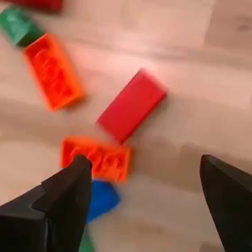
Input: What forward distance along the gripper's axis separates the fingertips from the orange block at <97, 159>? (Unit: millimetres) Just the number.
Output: 90
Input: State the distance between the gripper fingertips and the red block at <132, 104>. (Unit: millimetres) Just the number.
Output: 89
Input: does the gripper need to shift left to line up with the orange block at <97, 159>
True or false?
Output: true
